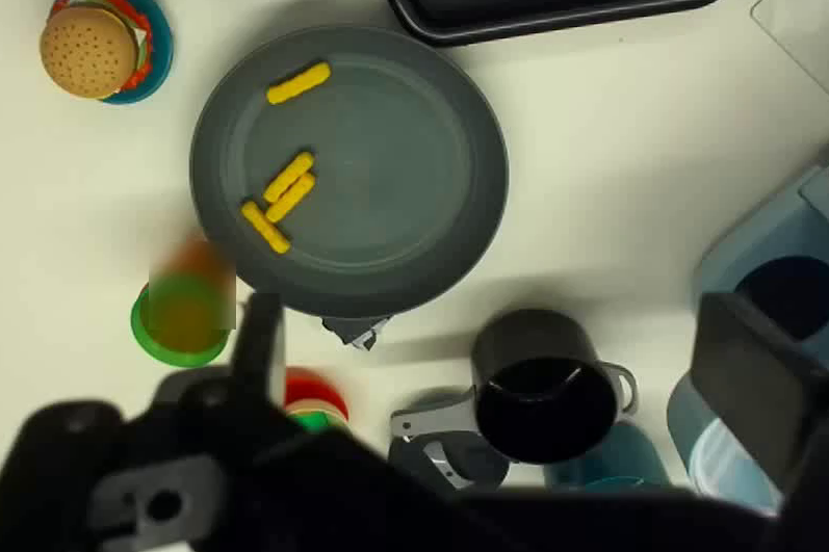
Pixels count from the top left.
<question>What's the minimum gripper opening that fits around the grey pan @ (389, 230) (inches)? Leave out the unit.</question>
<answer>10</answer>
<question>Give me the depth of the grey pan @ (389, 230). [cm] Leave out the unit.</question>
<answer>65</answer>
